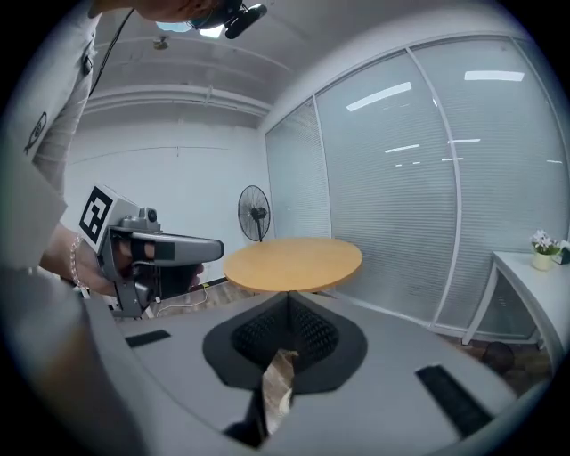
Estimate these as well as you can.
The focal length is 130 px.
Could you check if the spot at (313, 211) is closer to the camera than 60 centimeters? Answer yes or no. no
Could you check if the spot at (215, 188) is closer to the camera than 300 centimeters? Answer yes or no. yes
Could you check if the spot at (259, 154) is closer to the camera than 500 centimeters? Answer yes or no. yes
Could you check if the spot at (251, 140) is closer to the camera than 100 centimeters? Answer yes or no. no
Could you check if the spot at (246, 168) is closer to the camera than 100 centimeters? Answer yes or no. no
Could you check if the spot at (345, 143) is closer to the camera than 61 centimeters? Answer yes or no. no
